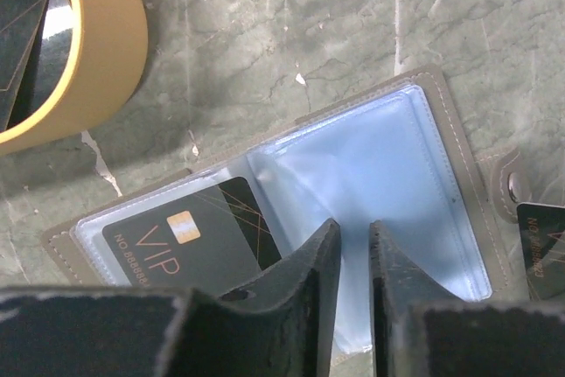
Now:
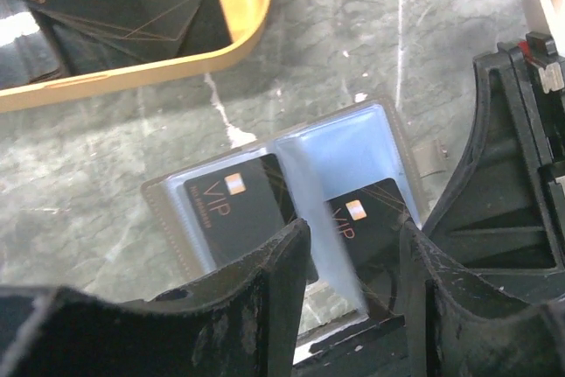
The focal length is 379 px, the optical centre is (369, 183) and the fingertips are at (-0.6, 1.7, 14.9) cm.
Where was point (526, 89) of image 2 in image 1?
out of view
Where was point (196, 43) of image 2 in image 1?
[43, 87]
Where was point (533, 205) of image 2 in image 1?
out of view
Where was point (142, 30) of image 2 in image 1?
out of view
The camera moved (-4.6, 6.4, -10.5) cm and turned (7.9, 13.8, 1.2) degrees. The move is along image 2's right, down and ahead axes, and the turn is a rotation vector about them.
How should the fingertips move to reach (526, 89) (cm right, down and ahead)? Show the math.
In image 1: out of view, so can't triangulate
Estimated depth: about 14.3 cm
Right of the camera = (x - centre x) * depth / focal length = (526 - 369) * 14.3 / 379 = 5.9 cm
Down from the camera = (y - centre y) * depth / focal length = (89 - 183) * 14.3 / 379 = -3.5 cm
Offset = (right, down, depth) - fingertips = (5.9, -3.5, 14.3) - (-0.6, 1.7, 14.9) = (6.5, -5.2, -0.6) cm
If I closed now, would that point be between the fingertips? no
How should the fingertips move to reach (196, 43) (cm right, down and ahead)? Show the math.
In image 1: (43, 87)
Lens distortion: small
Without the rotation = (43, 87) rotated by (-7.9, -13.8, -1.2) degrees = (-150, 131)
Parallax in x = -150 - 196 = -346 px
Pixels from centre = -150 - 369 = -519 px
Depth = (focal length * move right - pixels from centre * move ahead) / parallax = (379 * (-4.6) - (-519) * (-10.5)) / (-346) = (-1743.4 - 5449.5) / (-346) = -7192.9 / (-346) = 20.8 cm
Right of the camera: about -9.6 cm
Down from the camera: about -7.8 cm
Offset = (right, down, depth) - fingertips = (-9.6, -7.8, 20.8) - (-0.6, 1.7, 14.9) = (-9.0, -9.5, 5.9) cm
If I closed now, would that point be between the fingertips? no
